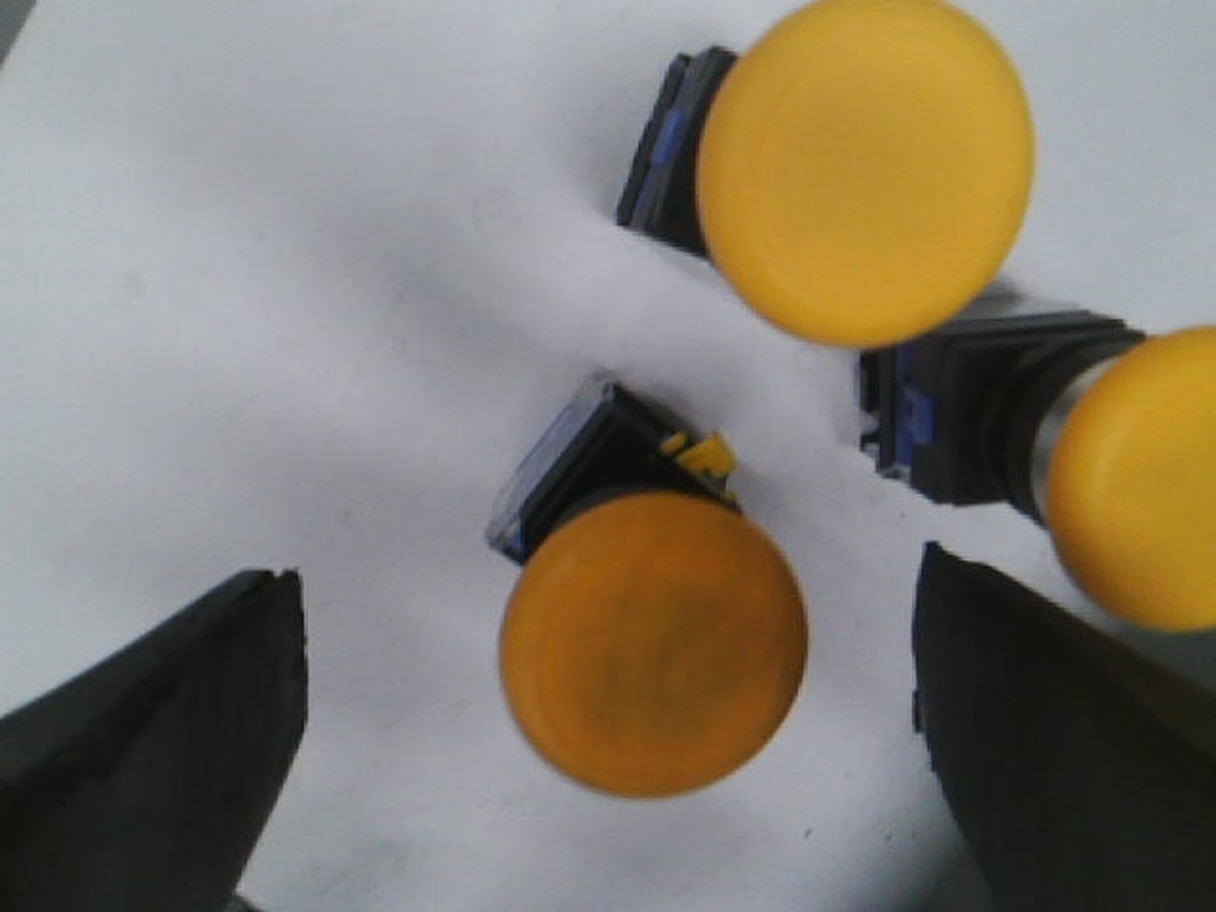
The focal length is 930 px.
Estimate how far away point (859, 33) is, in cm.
10.0
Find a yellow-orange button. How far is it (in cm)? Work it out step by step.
Pixel: (1133, 464)
Edge pixels: (1131, 352), (1131, 620)
Size in pixels = 620 − 352 = 268 px
Actual size ≈ 3.4 cm
Depth = focal length × actual size ÷ size in pixels = 930 × 3.4 ÷ 268 = 11.8 cm
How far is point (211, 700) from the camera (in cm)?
8.7
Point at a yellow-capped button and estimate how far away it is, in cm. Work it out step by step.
Pixel: (656, 618)
Edge pixels: (585, 781), (722, 507)
Size in pixels = √((722 − 585)² + (781 − 507)²) = 306 px
Actual size ≈ 3.8 cm
Depth = focal length × actual size ÷ size in pixels = 930 × 3.8 ÷ 306 = 11.5 cm
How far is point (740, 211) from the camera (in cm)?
10.3
